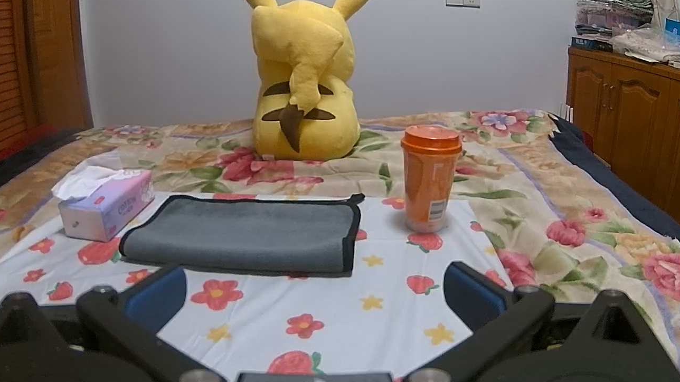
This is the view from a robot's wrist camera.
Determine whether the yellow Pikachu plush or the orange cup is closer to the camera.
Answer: The orange cup.
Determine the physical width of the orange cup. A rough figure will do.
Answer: ~7 centimetres.
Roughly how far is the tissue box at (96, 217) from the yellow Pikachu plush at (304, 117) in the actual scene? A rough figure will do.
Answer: ~47 centimetres.
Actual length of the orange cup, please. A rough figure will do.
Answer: ~15 centimetres.
